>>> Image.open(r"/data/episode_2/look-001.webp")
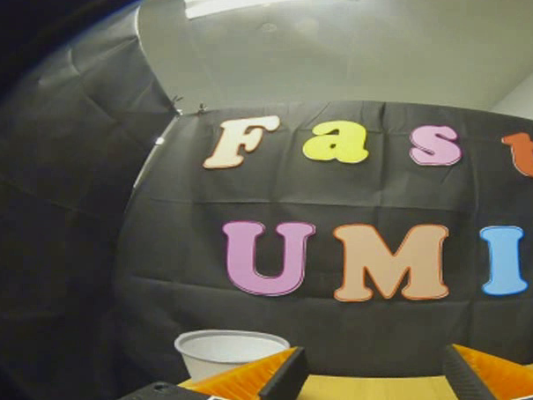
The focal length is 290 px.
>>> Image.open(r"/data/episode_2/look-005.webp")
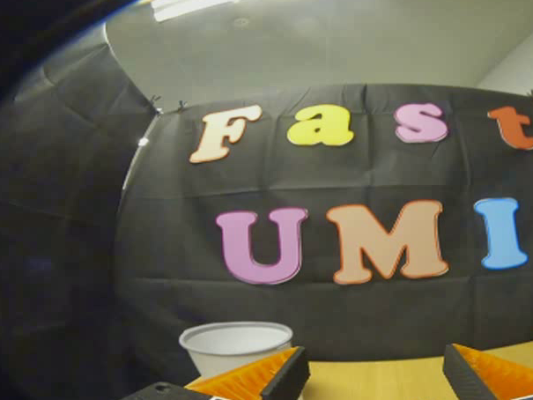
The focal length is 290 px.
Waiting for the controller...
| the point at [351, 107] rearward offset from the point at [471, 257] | 27 centimeters |
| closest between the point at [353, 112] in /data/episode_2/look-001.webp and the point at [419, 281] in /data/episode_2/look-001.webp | the point at [419, 281] in /data/episode_2/look-001.webp |
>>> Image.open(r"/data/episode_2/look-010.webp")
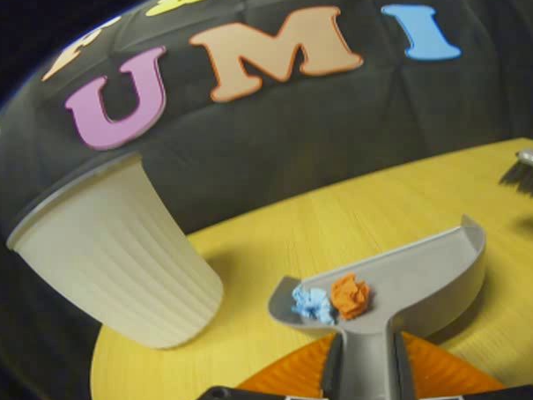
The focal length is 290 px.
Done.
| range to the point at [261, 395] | 7 centimeters |
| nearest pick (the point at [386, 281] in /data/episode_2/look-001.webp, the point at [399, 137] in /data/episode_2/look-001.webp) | the point at [386, 281] in /data/episode_2/look-001.webp |
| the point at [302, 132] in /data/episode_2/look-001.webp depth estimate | 91 centimeters |
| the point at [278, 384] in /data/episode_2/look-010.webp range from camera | 8 centimeters |
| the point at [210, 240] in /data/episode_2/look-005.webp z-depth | 83 centimeters |
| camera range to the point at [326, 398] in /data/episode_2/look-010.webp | 7 centimeters |
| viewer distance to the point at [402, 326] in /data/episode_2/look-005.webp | 58 centimeters |
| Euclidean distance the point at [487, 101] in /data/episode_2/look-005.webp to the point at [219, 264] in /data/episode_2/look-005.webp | 103 centimeters |
